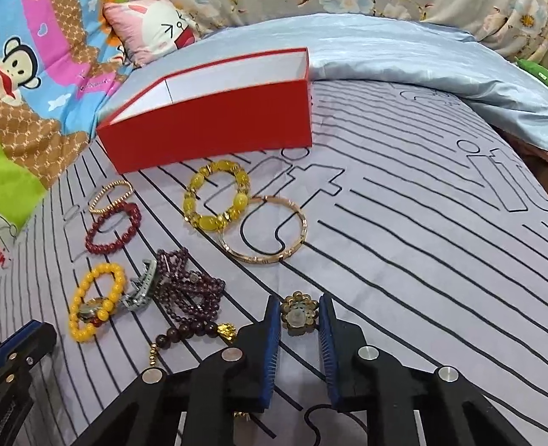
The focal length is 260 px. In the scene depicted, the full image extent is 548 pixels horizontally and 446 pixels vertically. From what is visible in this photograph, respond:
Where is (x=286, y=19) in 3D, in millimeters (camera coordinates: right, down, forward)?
(25, -842, 845)

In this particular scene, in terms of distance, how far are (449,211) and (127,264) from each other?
0.781 feet

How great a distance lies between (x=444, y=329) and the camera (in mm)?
105

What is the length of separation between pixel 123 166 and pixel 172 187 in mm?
96

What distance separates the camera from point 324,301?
114mm

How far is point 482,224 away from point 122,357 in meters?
0.253

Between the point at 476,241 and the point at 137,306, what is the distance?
222mm

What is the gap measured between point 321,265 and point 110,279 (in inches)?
6.09

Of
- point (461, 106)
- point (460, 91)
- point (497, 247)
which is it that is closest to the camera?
point (497, 247)

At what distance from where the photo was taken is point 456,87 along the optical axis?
1.018 feet

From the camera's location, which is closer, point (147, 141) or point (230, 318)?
point (230, 318)

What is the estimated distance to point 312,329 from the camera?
0.124 m

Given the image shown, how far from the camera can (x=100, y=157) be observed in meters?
0.332

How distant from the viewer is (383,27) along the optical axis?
69.1 cm

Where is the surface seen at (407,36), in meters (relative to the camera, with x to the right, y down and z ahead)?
(0.401, -0.606, 0.600)

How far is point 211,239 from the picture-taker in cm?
17.8

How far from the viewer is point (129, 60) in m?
0.725

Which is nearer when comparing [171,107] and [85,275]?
[85,275]

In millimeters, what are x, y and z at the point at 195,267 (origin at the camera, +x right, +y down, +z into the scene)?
(-51, 28, 164)

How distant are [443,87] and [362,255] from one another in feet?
1.212

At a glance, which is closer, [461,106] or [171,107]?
[171,107]

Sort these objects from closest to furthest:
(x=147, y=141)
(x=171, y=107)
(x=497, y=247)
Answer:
1. (x=497, y=247)
2. (x=171, y=107)
3. (x=147, y=141)

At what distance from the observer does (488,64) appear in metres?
0.437
